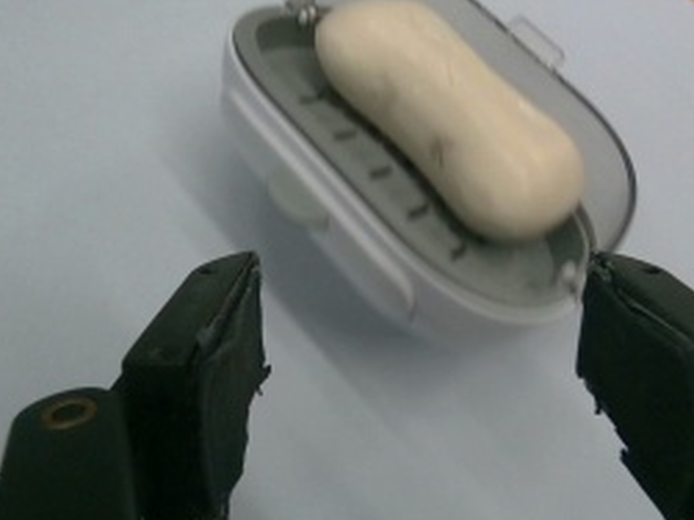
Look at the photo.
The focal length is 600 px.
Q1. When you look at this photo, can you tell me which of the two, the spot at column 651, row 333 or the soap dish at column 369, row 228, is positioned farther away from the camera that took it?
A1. soap dish at column 369, row 228

